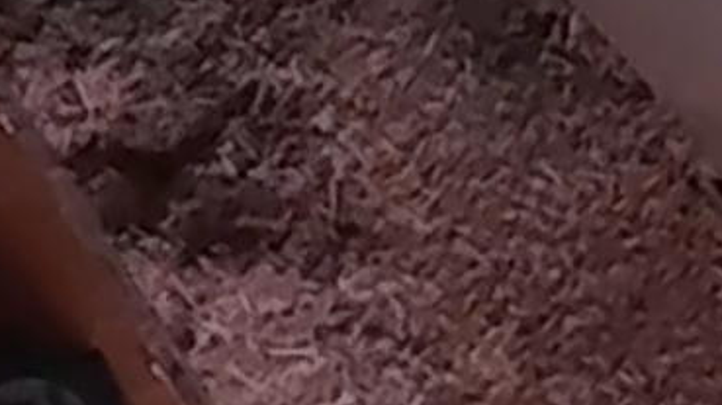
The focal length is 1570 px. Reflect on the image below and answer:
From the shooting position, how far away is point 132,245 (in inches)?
47.72

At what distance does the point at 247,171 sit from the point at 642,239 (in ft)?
1.023

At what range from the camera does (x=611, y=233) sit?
1.229 metres

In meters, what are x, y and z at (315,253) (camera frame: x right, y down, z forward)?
(-0.034, 0.039, 1.192)

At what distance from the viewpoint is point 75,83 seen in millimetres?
1309

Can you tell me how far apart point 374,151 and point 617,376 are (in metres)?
0.257

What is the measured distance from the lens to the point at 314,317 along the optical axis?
117.7cm

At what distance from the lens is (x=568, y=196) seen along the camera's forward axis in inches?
48.63

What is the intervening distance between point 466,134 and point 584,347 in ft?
0.634

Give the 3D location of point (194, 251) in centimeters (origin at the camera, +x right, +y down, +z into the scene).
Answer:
(-12.5, 3.7, 118.5)

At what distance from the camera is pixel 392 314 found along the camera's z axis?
1.201 m

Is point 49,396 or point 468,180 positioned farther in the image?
point 468,180

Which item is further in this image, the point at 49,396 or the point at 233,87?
the point at 233,87

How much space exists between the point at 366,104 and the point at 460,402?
0.251m

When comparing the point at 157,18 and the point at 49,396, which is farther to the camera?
the point at 157,18

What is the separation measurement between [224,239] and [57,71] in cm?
25.5

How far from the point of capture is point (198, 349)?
3.868ft

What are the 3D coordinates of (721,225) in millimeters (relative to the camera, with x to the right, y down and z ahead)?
(273, 18, 1198)

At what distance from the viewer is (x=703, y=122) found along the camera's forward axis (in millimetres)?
718

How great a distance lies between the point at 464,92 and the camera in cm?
125.9

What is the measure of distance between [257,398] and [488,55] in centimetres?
33.3
